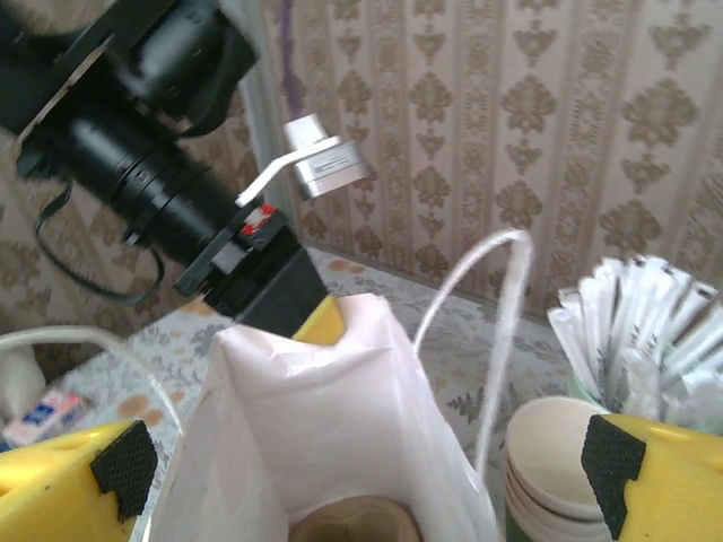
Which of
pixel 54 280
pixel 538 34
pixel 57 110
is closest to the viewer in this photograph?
pixel 57 110

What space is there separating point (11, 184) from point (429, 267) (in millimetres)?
626

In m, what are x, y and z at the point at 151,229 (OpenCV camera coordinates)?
(-0.117, -0.022, 0.240)

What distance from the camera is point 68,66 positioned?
203 mm

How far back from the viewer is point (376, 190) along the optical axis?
77.4 cm

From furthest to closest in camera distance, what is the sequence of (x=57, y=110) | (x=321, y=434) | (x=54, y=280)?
(x=54, y=280) > (x=321, y=434) > (x=57, y=110)

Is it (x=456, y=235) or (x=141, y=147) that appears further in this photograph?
(x=456, y=235)

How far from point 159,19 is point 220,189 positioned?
89 mm

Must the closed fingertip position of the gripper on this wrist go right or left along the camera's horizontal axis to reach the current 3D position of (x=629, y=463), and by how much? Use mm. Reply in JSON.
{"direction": "right", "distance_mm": 47}

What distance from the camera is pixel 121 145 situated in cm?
22.9

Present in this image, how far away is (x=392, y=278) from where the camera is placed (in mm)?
776

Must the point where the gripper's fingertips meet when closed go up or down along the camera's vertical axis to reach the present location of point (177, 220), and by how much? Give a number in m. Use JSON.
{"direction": "up", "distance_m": 0.062}

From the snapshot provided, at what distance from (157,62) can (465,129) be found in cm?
47.2

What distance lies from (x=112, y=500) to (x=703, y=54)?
0.57 m

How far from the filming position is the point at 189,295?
0.739 feet

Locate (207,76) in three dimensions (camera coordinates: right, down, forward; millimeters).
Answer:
(-86, -107, 240)

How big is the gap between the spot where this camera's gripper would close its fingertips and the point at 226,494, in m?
0.19

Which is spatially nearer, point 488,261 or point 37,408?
point 37,408

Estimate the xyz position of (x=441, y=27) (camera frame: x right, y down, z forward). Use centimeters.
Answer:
(9.9, -31.7, 57.0)

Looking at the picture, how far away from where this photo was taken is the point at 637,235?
536mm

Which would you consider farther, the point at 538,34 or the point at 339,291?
the point at 339,291

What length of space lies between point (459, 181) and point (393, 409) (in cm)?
42.2

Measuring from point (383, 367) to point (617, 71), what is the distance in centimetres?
41.8

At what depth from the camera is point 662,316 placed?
35.0 centimetres

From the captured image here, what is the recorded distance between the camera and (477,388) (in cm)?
54.7

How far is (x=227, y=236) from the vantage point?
0.23 meters

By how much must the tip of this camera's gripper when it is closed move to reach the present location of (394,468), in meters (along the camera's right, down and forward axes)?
(0.024, 0.133, 0.282)
